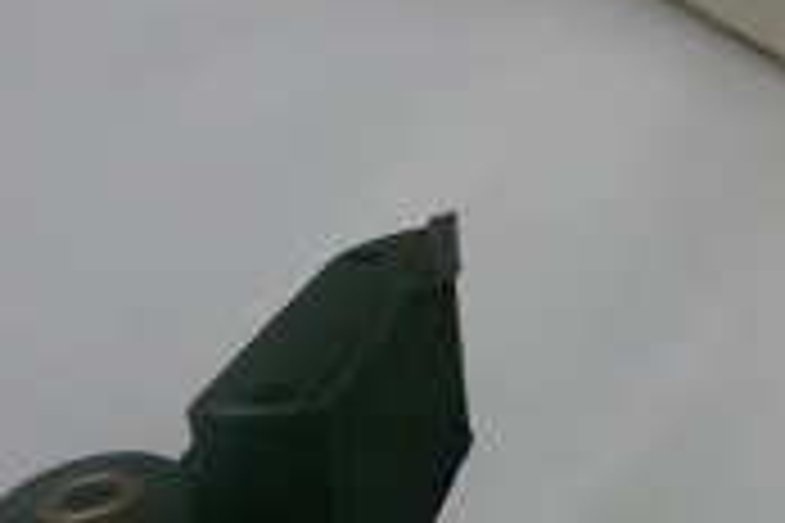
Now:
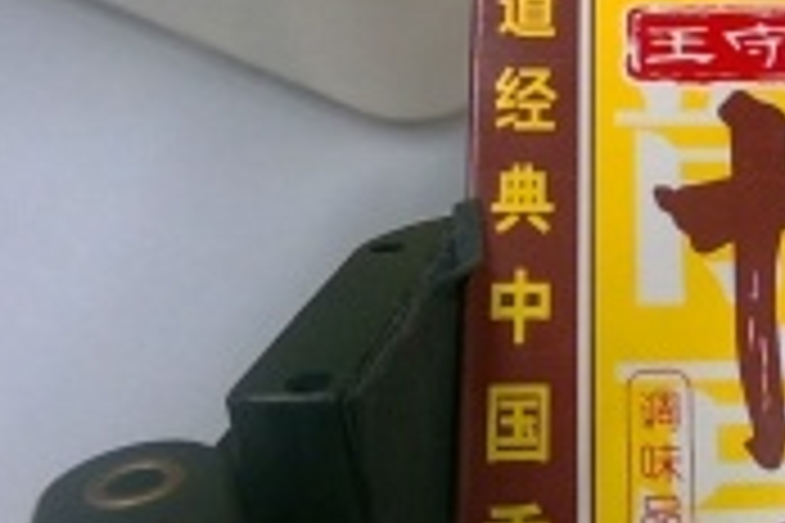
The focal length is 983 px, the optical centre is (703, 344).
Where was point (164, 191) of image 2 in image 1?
[679, 99]
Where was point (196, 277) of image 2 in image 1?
[705, 153]
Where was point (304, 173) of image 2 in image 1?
[763, 105]
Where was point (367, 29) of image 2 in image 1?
out of view
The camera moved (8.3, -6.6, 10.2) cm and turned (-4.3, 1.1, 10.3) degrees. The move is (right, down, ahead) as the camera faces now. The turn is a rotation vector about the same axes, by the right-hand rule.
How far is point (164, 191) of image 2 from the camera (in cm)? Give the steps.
Same point in image 1: (679, 99)
Lens distortion: small
Corrected for the turn = (679, 99) rotated by (4.3, -1.1, -10.3) degrees = (608, 29)
Disparity in x = 608 - 164 = 444 px
Pixels from centre = 608 - 703 = -95 px
Depth = (focal length * move right - pixels from centre * move ahead) / disparity = (983 * 8.3 - (-95) * 10.2) / 444 = (8158.9 - (-969)) / 444 = 9127.9 / 444 = 20.6 cm
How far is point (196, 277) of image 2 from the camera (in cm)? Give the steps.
Same point in image 1: (705, 153)
Lens distortion: small
Corrected for the turn = (705, 153) rotated by (4.3, -1.1, -10.3) degrees = (645, 80)
Disparity in x = 645 - 196 = 449 px
Pixels from centre = 645 - 703 = -58 px
Depth = (focal length * move right - pixels from centre * move ahead) / disparity = (983 * 8.3 - (-58) * 10.2) / 449 = (8158.9 - (-591.6)) / 449 = 8750.5 / 449 = 19.5 cm
